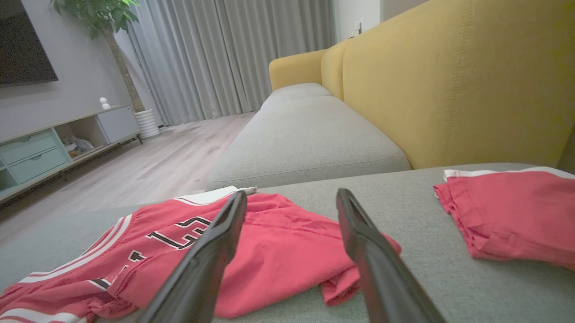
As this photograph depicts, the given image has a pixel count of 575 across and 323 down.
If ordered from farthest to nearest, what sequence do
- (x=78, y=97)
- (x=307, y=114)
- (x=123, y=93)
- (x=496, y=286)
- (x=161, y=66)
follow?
1. (x=161, y=66)
2. (x=123, y=93)
3. (x=78, y=97)
4. (x=307, y=114)
5. (x=496, y=286)

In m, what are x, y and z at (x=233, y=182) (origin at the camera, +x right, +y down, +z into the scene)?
(-0.141, 0.007, 0.581)

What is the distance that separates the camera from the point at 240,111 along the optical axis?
144.92 inches

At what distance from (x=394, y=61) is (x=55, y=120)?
298.4 centimetres

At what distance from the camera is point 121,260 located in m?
0.267

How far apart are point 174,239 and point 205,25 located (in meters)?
3.796

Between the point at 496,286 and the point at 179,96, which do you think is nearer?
the point at 496,286

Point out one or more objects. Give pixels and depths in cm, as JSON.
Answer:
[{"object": "garment", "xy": [278, 251], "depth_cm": 22.2}]

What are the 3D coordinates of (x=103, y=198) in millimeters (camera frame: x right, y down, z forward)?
(-1253, 124, 1486)

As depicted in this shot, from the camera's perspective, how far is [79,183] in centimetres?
185.9

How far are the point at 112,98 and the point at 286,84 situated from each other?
2.234 m

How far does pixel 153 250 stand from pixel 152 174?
1.705m

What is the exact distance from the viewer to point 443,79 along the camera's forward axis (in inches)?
17.37

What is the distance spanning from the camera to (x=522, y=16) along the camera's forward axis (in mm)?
351

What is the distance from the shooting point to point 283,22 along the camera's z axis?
10.157 ft

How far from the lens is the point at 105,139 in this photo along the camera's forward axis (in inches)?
90.12

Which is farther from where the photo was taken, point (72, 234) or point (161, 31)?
point (161, 31)

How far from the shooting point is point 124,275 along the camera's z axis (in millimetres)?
193
